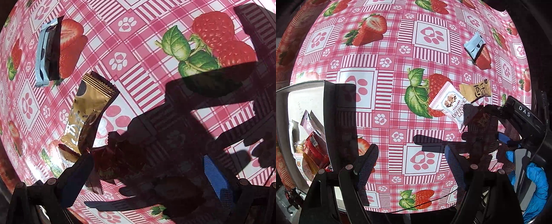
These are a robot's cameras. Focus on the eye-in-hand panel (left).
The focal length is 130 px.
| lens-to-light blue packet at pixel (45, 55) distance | 5 inches. |
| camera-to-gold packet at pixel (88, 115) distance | 5 inches. |
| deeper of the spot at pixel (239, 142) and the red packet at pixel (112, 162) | The red packet at pixel (112, 162). |
